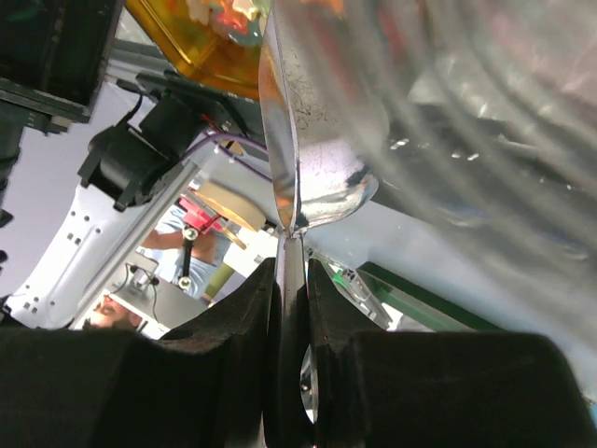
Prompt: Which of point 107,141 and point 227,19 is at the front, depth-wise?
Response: Point 227,19.

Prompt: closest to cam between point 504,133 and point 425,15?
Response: Point 425,15.

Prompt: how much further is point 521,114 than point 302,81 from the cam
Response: About 79 millimeters.

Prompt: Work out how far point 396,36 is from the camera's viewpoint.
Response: About 188 millimeters.

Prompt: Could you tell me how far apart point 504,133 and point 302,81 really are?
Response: About 147 millimeters.

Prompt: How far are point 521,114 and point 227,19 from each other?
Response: About 188 millimeters.

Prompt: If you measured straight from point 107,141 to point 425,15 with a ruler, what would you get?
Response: About 362 millimeters.

